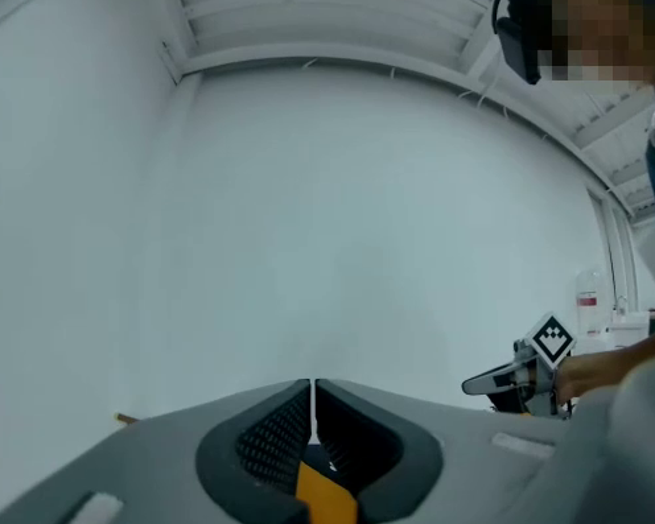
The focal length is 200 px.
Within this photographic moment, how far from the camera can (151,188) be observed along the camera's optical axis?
30.31 inches

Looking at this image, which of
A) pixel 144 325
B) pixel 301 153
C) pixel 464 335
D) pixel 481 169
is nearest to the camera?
pixel 144 325

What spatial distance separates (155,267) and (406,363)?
1124 millimetres

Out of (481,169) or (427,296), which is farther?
(481,169)

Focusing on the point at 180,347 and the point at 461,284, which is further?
the point at 461,284

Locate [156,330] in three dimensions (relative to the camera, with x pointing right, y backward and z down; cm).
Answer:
(-69.7, -62.0, 26.2)

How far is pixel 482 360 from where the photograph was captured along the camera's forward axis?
2.427ft

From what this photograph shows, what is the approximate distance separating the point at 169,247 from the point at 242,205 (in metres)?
0.364

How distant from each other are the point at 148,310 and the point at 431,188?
55.69 inches

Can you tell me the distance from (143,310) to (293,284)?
2.179 ft

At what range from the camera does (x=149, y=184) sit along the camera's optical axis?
774 mm

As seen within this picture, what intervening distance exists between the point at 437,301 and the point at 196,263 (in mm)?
1020

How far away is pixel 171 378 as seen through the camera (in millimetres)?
578

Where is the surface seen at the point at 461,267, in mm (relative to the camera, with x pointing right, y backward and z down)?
(625, -842, 12)

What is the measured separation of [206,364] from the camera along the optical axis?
618mm

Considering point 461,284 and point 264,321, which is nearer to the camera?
point 264,321

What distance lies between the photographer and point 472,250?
87.1 cm

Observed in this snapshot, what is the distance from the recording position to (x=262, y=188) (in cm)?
83.2

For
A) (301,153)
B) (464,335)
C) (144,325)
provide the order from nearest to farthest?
1. (144,325)
2. (464,335)
3. (301,153)

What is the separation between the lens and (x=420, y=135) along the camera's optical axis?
1.031 m

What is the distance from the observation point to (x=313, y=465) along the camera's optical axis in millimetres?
509

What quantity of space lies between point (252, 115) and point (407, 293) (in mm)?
1208

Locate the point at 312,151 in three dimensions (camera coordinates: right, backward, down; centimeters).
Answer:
(-6.9, -91.6, -53.9)
